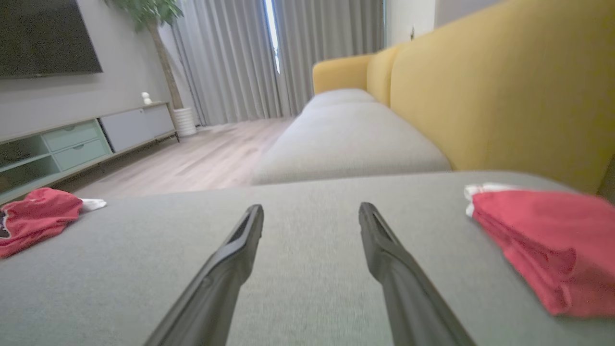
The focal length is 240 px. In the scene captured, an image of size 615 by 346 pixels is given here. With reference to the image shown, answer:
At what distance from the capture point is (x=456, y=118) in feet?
1.992

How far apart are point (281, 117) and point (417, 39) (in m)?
2.831

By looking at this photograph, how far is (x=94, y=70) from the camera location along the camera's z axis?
215.9 cm

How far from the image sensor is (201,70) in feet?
11.643

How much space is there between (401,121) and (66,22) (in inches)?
114.29

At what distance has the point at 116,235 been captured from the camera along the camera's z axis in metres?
0.359

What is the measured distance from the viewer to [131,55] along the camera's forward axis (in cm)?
268.1

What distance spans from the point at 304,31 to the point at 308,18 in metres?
0.169

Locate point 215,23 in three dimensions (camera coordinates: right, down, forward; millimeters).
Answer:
(-1289, -2371, 3253)

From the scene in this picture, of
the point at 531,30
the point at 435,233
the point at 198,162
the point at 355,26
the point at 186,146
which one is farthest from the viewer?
the point at 355,26

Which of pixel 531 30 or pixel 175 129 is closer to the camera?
pixel 531 30

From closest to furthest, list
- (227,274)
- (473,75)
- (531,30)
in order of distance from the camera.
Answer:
(227,274), (531,30), (473,75)

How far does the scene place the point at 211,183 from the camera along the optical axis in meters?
1.547

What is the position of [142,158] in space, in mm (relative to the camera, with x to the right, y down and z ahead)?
(-1719, -346, 2426)

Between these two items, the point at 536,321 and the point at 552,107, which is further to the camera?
the point at 552,107

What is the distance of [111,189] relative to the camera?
5.615ft

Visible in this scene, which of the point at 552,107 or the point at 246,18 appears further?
the point at 246,18

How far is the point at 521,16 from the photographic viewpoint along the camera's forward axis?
421 millimetres

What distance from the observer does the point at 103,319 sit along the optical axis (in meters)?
0.224

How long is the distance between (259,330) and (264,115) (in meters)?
3.830

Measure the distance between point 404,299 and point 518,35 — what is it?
612 millimetres

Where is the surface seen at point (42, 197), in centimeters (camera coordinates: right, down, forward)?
(-48.6, 1.0, 40.9)

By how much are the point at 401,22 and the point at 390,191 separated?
2577 mm
